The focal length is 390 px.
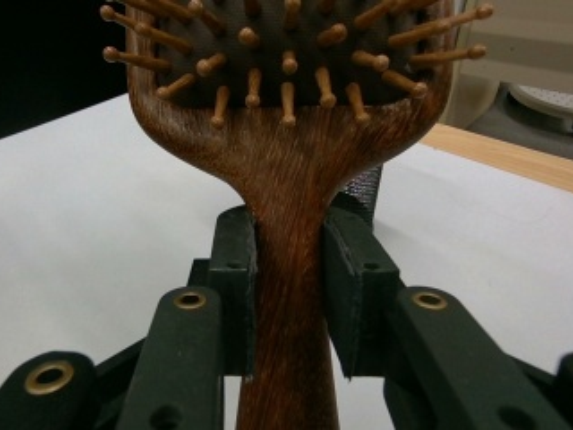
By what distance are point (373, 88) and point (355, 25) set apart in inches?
0.53

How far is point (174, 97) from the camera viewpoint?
0.277 feet

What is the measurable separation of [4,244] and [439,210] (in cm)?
35.9

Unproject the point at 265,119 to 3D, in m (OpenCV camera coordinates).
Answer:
(-0.005, -0.021, 0.085)

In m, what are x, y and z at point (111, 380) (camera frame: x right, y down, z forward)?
(-0.029, 0.027, 0.061)

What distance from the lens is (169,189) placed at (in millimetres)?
358

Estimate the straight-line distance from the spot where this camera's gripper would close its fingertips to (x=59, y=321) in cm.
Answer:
20.6

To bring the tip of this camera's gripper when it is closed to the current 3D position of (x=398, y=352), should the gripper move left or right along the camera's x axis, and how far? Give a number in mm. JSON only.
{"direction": "right", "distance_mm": 21}

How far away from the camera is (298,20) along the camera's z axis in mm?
82

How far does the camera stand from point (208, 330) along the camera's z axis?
0.060 metres

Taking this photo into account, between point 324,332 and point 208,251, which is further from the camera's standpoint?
point 208,251

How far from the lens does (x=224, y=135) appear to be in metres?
0.085

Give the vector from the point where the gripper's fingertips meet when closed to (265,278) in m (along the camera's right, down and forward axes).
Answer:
(-0.003, 0.005, -0.027)

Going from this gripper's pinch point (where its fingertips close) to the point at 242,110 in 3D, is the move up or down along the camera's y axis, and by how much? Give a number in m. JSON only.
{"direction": "up", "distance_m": 0.032}

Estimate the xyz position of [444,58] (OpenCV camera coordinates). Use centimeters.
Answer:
(3.2, -3.2, 8.1)

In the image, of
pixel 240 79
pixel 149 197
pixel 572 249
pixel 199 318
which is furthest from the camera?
pixel 149 197

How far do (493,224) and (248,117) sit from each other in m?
0.285

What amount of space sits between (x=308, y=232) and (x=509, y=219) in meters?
0.287

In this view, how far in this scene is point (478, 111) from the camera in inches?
68.94

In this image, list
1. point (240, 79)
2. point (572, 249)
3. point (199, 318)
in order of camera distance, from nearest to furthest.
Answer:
point (199, 318) → point (240, 79) → point (572, 249)

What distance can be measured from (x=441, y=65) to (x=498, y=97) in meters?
2.132

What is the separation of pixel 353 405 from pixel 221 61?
0.612 ft

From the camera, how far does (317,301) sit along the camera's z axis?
87 millimetres

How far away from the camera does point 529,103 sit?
5.624ft

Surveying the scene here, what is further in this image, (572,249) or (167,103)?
(572,249)

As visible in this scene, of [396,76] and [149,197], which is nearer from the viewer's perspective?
[396,76]

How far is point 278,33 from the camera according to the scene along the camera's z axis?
0.268 feet
